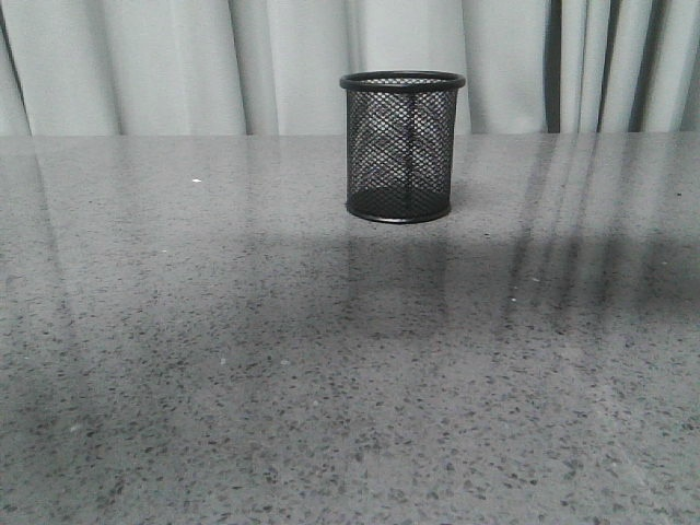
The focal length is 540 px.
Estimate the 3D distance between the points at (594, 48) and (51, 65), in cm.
64.8
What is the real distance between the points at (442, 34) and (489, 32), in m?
0.09
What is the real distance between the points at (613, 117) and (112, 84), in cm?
63.3
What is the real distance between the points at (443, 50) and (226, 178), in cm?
30.6
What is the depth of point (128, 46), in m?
0.68
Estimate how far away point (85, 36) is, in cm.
62.9
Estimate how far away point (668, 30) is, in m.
0.65
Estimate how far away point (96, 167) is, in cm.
68.8
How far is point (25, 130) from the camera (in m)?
0.67
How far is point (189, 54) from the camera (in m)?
0.63
